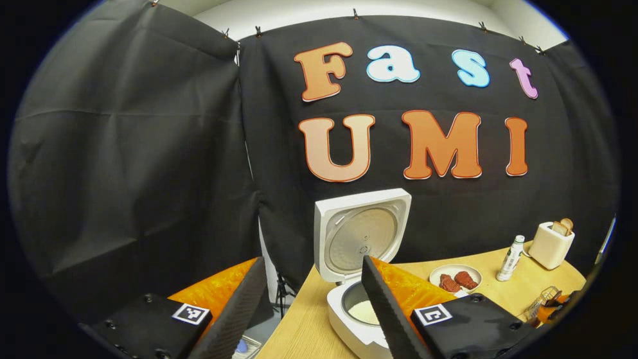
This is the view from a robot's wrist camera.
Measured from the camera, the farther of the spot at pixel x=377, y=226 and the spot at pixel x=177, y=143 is the spot at pixel x=177, y=143.
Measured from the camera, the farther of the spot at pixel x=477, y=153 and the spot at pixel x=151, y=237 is the spot at pixel x=477, y=153.
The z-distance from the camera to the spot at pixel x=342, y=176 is thirty-two inches.
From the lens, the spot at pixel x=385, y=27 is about twenty-six inches away.
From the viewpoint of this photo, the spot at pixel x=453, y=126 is twenty-six inches away.
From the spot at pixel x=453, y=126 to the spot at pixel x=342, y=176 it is twenty inches.
